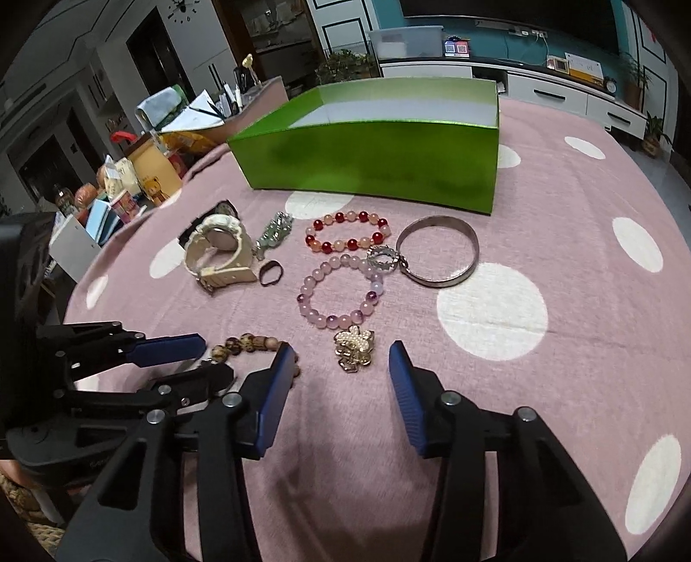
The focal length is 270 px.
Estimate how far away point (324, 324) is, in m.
0.16
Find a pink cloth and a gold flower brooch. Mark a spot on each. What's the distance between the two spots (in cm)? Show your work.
Pink cloth: pixel (562, 195), depth ≈ 17.9 cm
Gold flower brooch: pixel (354, 348), depth ≈ 13.5 cm
Gap in the image plane ≈ 23.5 cm
Depth gap = 17.9 - 13.5 = 4.4 cm
Distance = √(gap in the image plane² + depth gap²) = √(23.5² + 4.4²) = 23.9 cm
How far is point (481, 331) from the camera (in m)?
0.13
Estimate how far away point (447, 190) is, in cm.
18.8
